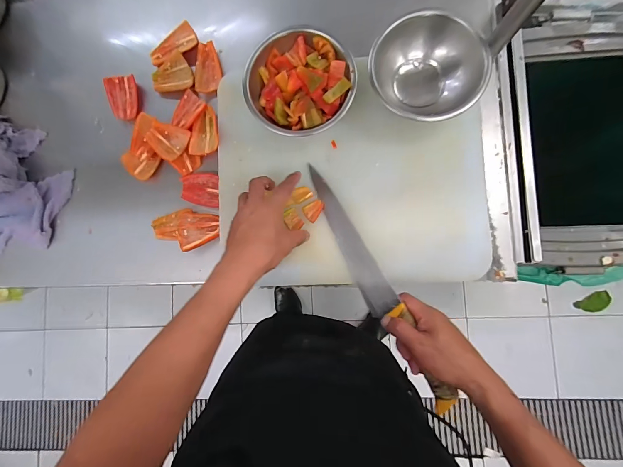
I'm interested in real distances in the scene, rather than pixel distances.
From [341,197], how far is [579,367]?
136.2 cm

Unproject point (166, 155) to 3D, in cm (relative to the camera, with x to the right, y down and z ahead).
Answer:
(-23.7, -12.8, 50.9)

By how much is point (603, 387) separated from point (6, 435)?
2.610 m

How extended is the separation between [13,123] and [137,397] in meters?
0.577

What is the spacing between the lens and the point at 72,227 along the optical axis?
0.555 m

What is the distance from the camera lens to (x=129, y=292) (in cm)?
142.3

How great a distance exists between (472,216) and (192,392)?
422mm

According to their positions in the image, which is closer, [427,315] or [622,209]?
[427,315]

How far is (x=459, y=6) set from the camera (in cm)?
54.0

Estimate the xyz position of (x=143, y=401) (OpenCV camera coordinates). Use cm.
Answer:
(-15.6, 15.5, 29.2)

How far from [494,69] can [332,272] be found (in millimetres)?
402

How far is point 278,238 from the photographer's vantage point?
40.0 centimetres

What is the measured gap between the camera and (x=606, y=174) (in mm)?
814

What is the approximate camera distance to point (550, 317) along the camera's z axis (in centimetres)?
132.2

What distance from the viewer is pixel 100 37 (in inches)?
21.68

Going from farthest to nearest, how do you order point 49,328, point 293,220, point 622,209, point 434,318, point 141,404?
point 49,328 > point 622,209 > point 293,220 > point 434,318 > point 141,404

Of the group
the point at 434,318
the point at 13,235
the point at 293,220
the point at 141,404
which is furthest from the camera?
the point at 13,235

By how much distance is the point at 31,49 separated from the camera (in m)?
0.548

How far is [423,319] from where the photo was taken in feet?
1.374

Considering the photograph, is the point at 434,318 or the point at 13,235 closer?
the point at 434,318

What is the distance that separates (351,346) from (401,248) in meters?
0.189

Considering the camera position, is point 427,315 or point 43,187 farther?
point 43,187

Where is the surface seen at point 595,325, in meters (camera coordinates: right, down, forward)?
(1.070, 0.348, 1.315)
